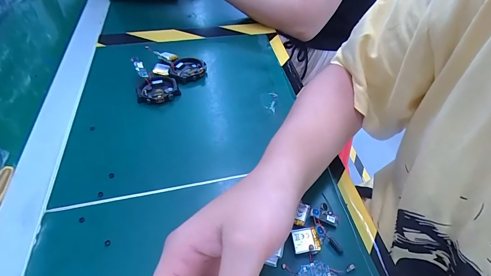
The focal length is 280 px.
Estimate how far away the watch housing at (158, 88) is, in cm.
38.3
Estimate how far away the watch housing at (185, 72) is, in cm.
41.9
